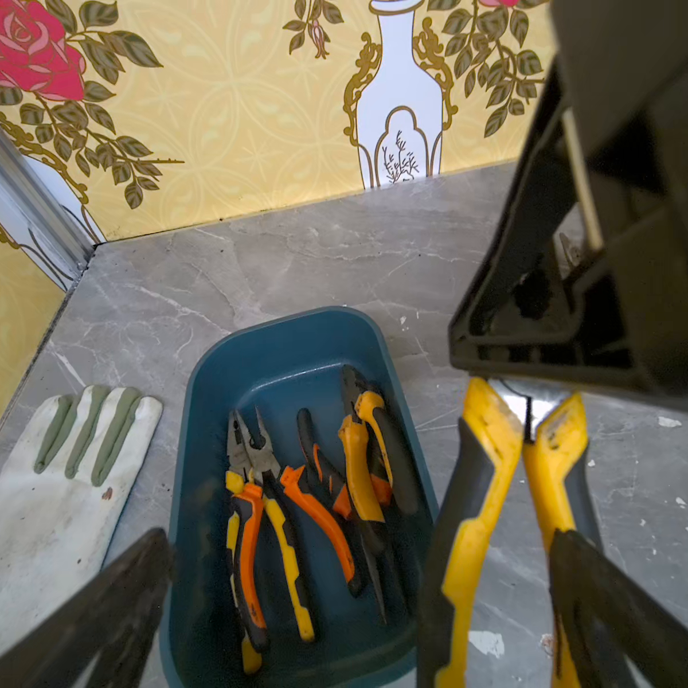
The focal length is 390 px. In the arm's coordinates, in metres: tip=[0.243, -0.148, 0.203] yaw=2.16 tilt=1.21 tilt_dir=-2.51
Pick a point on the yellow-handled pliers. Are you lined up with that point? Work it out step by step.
Yellow-handled pliers: at (487, 507)
Where the gripper would land if lowered vertically: (394, 641)
Error right in the image ≈ 0.033 m
Error up in the image ≈ 0.008 m
Image right, in the arm's axes = (cos(yaw), sin(yaw)) = (cos(2.16), sin(2.16)) = (-0.556, 0.831)
Image up, in the arm's axes = (-sin(yaw), cos(yaw)) = (-0.831, -0.556)
Move = error right × image right + error up × image up = 0.033 × (-0.556, 0.831) + 0.008 × (-0.831, -0.556) = (-0.025, 0.023) m
Goal = tip + move = (0.243, -0.148) + (-0.025, 0.023) = (0.218, -0.125) m
Distance to move = √((-0.025)² + 0.023²) = 0.034 m
Lined up (within 0.02 m)? 0.034 ≥ 0.02, so no
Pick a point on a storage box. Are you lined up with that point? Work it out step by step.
Storage box: at (278, 351)
Where the gripper would land if lowered vertically: (394, 641)
Error right in the image ≈ -0.091 m
Error up in the image ≈ 0.200 m
Image right, in the arm's axes = (cos(yaw), sin(yaw)) = (cos(2.16), sin(2.16)) = (-0.556, 0.831)
Image up, in the arm's axes = (-sin(yaw), cos(yaw)) = (-0.831, -0.556)
Move = error right × image right + error up × image up = -0.091 × (-0.556, 0.831) + 0.200 × (-0.831, -0.556) = (-0.116, -0.187) m
Goal = tip + move = (0.243, -0.148) + (-0.116, -0.187) = (0.127, -0.335) m
Distance to move = √((-0.116)² + (-0.187)²) = 0.220 m
Lined up (within 0.02 m)? 0.220 ≥ 0.02, so no
